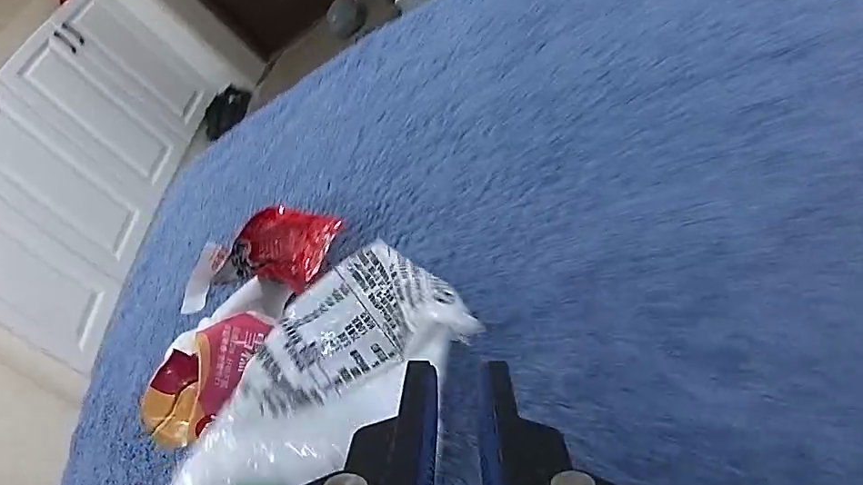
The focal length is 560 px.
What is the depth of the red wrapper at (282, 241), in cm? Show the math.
Actual size ≈ 3.4 cm
Edges: (274, 281), (290, 208)
Size in the image = √((290 - 274)² + (281 - 208)²) = 75 px
Distance from the camera = focal length × actual size / size in the image = 560 × 3.4 / 75 = 25.4 cm
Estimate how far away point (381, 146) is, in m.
0.287
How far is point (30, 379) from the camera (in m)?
1.381
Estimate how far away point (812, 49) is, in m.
0.155
